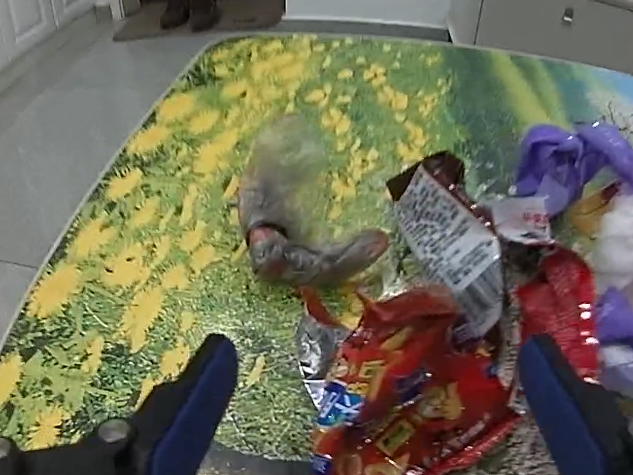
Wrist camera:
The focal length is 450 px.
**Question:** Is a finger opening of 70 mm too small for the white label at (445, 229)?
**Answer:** nope

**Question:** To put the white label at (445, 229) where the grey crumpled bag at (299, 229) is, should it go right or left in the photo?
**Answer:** left

